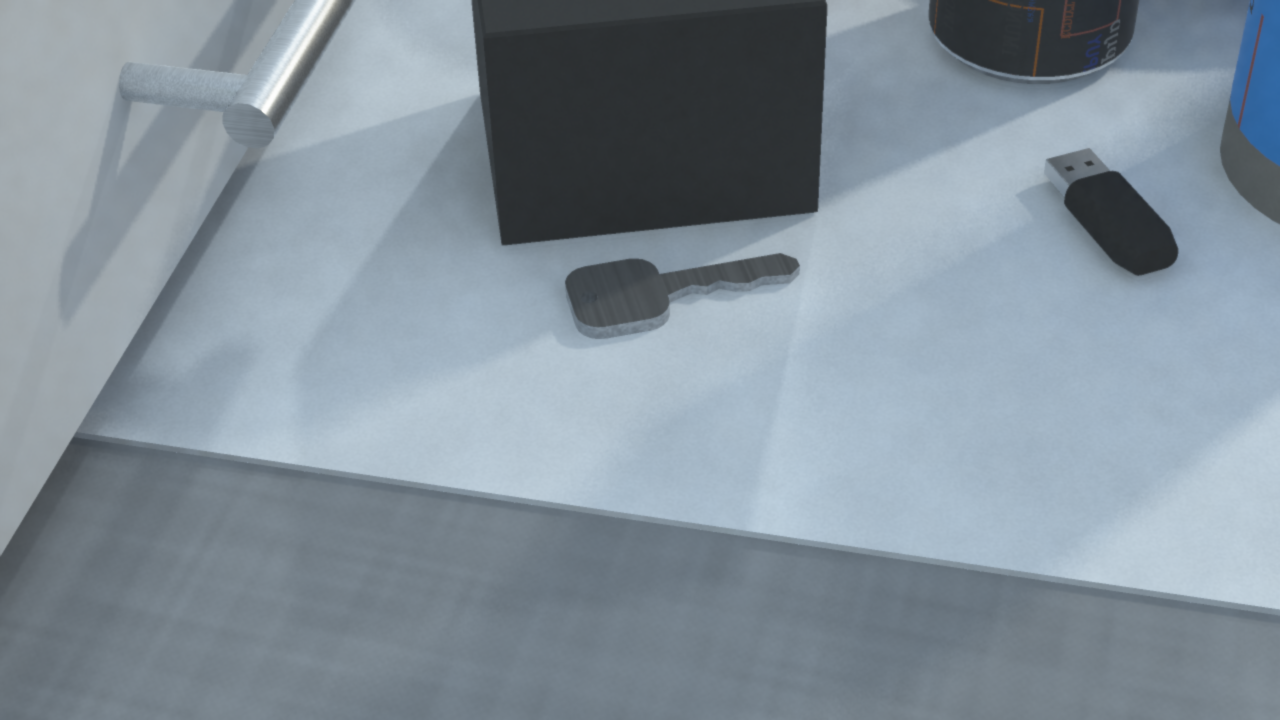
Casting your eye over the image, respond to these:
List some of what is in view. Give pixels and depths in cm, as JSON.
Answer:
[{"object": "key", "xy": [651, 293], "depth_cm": 45.6}]

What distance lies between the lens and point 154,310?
46.1 centimetres

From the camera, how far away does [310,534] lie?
0.41 metres

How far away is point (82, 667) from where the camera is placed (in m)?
0.39

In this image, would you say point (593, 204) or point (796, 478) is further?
point (593, 204)

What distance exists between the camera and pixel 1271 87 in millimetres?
459

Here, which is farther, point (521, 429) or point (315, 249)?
point (315, 249)

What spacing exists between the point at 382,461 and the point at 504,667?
0.06 meters

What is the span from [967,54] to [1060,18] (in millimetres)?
27

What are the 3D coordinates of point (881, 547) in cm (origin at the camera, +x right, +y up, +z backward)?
(4.8, -3.7, -40.3)

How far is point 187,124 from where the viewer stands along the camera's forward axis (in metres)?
0.45

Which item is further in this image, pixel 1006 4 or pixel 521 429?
pixel 1006 4

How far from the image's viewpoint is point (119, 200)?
41.9cm

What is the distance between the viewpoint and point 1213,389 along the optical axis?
1.423 feet

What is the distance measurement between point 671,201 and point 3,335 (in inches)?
6.31

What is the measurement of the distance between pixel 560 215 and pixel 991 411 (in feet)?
0.36

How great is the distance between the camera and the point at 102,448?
1.413 feet

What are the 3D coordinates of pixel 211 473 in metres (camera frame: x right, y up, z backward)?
(-0.090, -0.024, -0.424)
